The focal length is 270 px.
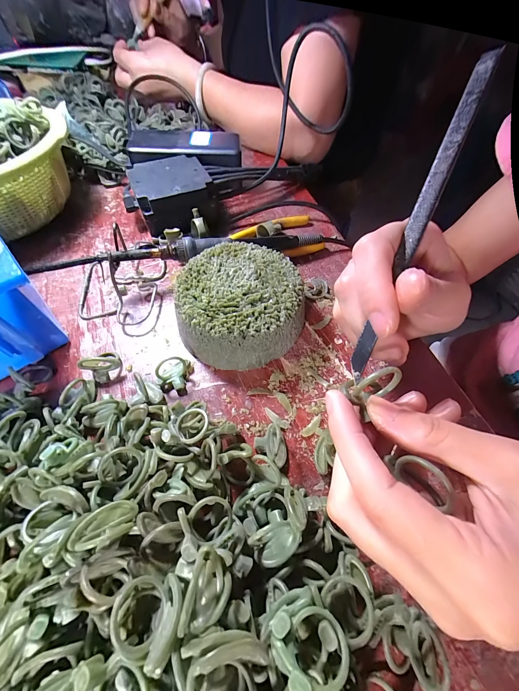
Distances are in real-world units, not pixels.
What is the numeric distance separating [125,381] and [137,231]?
0.631ft

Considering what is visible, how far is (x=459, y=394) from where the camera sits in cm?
21.0

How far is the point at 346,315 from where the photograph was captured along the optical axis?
141mm

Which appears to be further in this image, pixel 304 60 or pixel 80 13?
pixel 80 13

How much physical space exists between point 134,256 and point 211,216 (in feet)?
0.35

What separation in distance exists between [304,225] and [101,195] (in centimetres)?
26.3

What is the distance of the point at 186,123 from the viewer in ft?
1.39

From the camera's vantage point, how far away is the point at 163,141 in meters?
0.31

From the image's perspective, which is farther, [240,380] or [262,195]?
[262,195]

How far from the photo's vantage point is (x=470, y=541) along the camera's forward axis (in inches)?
3.25

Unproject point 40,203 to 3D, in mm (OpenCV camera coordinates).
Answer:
(-220, -143, 272)

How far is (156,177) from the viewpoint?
280 millimetres

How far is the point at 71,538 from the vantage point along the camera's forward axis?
122mm

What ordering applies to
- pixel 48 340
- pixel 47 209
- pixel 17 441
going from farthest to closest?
pixel 47 209 → pixel 48 340 → pixel 17 441

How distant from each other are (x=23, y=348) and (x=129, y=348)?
0.228 ft

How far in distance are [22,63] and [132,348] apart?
609 mm

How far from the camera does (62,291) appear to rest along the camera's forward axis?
0.26 metres

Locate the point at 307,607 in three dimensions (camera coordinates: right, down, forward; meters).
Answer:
(0.020, 0.109, 0.112)

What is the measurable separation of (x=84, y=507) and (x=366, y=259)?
0.609 ft

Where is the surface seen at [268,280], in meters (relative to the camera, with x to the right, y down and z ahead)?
(0.007, -0.051, 0.214)

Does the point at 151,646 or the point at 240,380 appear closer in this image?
the point at 151,646

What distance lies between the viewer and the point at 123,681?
0.10m

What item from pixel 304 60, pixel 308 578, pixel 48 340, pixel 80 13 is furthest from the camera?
pixel 80 13
